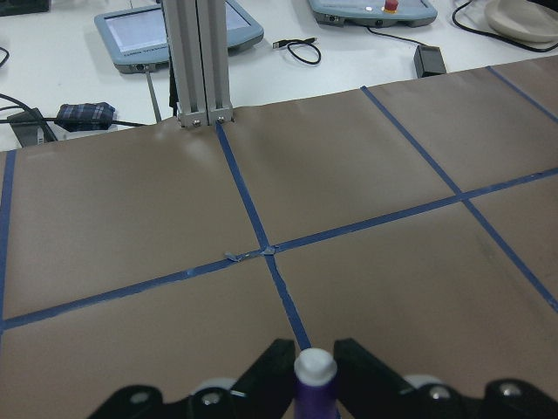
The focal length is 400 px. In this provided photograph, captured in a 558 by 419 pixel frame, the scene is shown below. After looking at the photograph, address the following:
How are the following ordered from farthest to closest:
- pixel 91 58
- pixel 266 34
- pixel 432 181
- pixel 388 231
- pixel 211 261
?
pixel 266 34
pixel 91 58
pixel 432 181
pixel 388 231
pixel 211 261

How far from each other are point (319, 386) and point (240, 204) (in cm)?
33.5

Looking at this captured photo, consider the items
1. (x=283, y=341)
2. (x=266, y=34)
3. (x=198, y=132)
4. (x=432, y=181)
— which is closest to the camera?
(x=283, y=341)

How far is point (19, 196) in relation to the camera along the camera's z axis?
44.2 cm

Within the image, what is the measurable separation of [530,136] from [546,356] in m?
0.331

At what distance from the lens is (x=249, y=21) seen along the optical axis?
32.10 inches

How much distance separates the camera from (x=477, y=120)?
1.900 ft

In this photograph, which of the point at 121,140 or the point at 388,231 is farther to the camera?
the point at 121,140

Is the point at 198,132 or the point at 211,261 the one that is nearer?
the point at 211,261

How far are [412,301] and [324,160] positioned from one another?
0.206 meters

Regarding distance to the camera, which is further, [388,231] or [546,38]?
[546,38]

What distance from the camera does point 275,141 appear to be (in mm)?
524

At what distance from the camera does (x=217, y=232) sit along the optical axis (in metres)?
0.424

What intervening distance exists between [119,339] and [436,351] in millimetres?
273

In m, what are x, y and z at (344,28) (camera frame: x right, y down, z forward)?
(0.142, -0.409, 0.905)

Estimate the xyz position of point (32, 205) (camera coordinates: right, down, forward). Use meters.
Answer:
(-0.268, -0.006, 0.435)

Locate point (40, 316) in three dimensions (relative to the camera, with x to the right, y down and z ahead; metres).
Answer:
(-0.212, 0.092, 0.354)

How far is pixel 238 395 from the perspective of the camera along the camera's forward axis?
0.330 feet

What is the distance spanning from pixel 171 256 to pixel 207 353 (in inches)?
4.23

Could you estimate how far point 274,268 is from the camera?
399mm

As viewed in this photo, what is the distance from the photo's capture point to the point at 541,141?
0.555m

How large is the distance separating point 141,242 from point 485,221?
14.72 inches

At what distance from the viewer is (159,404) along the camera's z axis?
0.097 m
